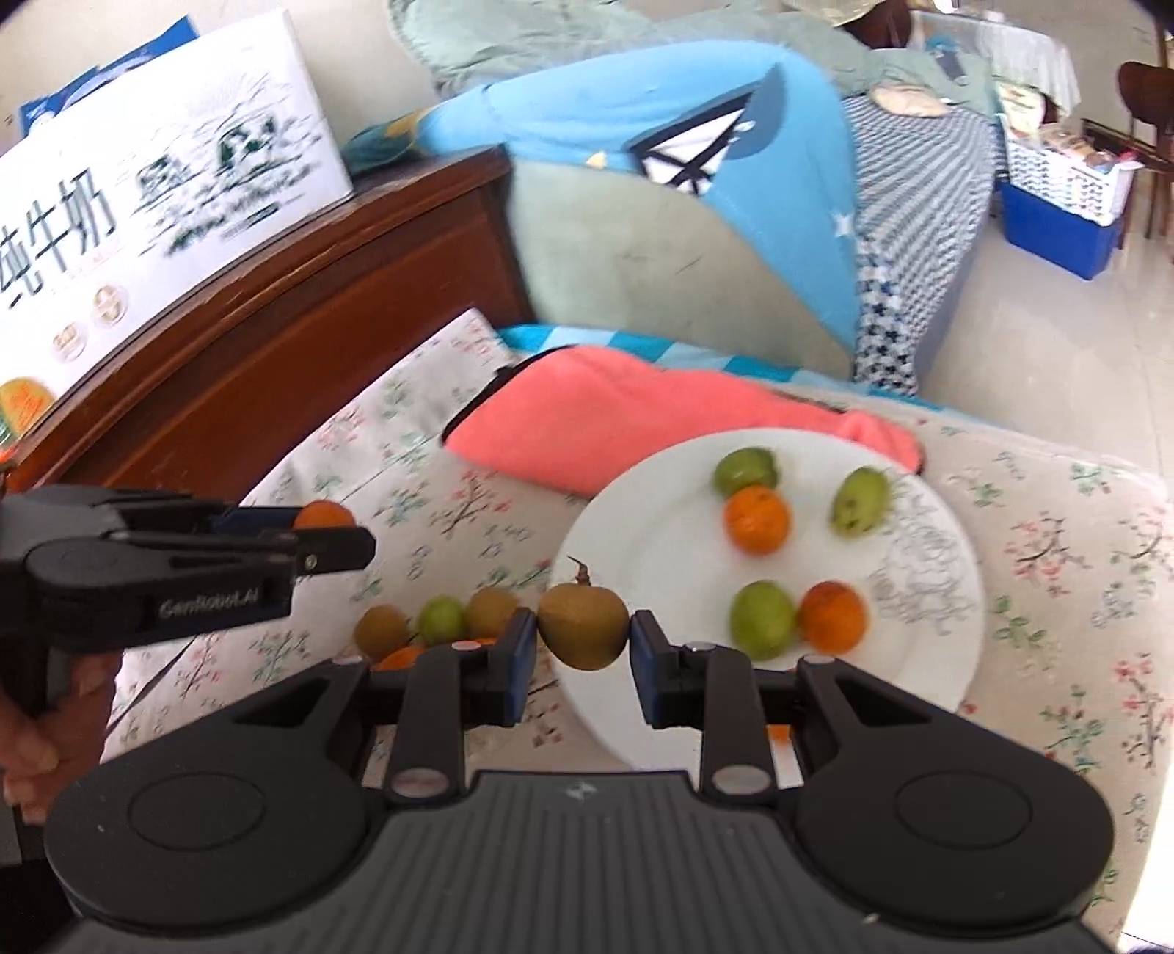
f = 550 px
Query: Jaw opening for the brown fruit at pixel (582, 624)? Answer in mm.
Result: approx. 25mm
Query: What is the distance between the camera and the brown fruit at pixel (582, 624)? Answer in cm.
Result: approx. 13.4cm
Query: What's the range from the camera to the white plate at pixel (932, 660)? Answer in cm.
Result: approx. 18.8cm
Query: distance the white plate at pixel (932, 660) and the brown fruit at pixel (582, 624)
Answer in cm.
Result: approx. 16.3cm
